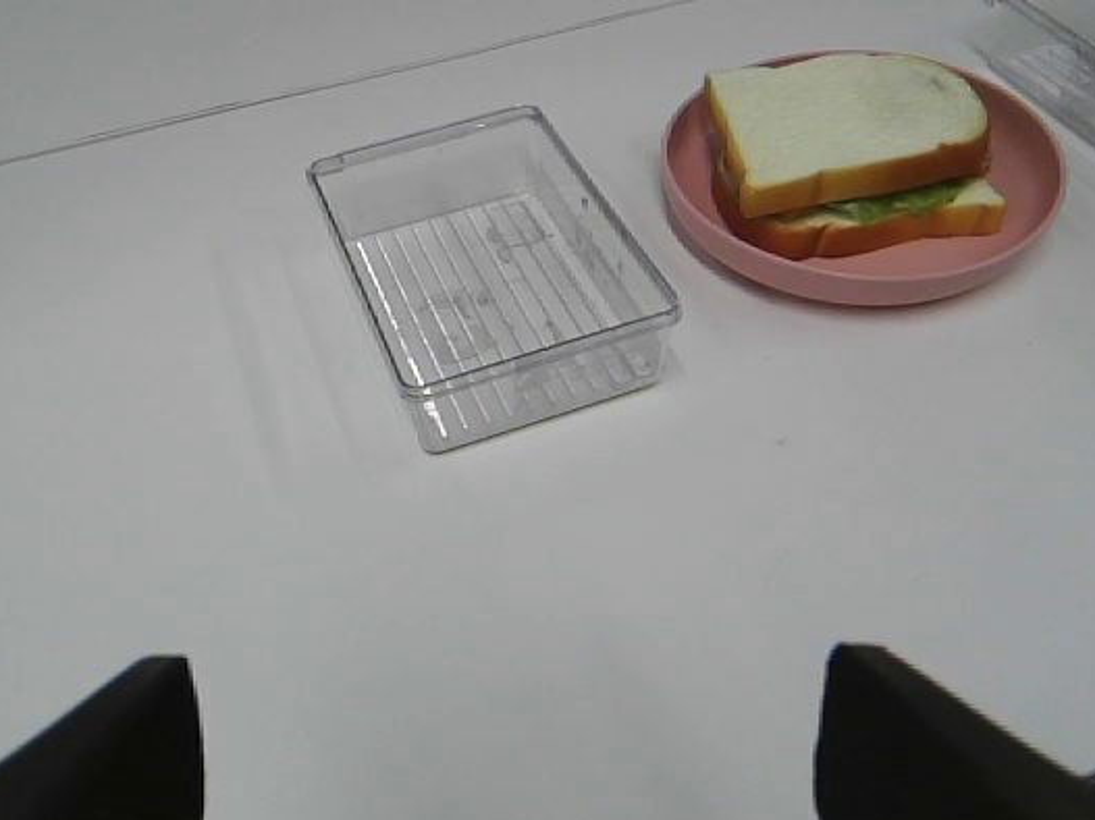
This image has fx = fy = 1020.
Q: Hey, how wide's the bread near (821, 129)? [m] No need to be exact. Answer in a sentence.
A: The real-world width of the bread near (821, 129) is close to 0.14 m.
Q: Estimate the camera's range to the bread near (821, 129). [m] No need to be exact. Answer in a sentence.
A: The distance from the camera to the bread near (821, 129) comes out to 0.54 m.
